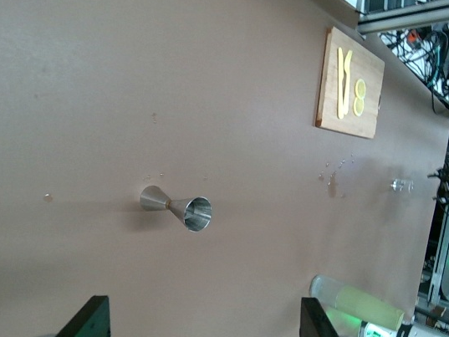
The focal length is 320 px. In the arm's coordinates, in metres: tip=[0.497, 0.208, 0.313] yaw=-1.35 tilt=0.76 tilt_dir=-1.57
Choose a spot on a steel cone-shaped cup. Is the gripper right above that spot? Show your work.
Steel cone-shaped cup: at (193, 211)
Spot straight below the gripper: (39, 188)
Error right in the image ≈ 0.161 m
Error up in the image ≈ -0.047 m
Image right, in the arm's axes = (cos(yaw), sin(yaw)) = (cos(-1.35), sin(-1.35)) = (0.219, -0.976)
Image up, in the arm's axes = (-sin(yaw), cos(yaw)) = (0.976, 0.219)
Move = error right × image right + error up × image up = 0.161 × (0.219, -0.976) + (-0.047) × (0.976, 0.219) = (-0.011, -0.167) m
Target = tip + move = (0.497, 0.208) + (-0.011, -0.167) = (0.486, 0.041) m
Length of the move = √((-0.011)² + (-0.167)²) = 0.167 m
Lined up (within 0.02 m)? 0.167 ≥ 0.02, so no
